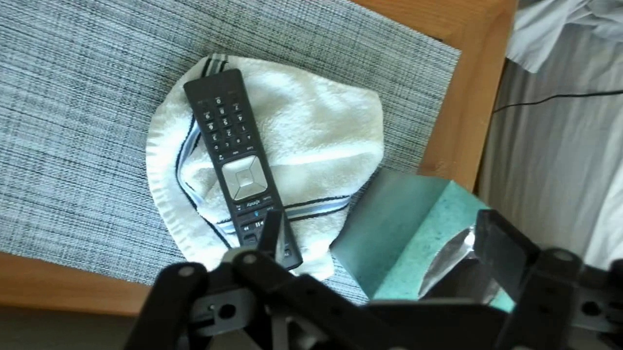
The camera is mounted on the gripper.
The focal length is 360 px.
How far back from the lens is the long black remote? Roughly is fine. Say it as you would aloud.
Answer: twelve inches
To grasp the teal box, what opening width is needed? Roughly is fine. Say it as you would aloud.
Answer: four inches
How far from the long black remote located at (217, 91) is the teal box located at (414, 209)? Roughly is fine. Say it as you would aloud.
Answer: seven inches
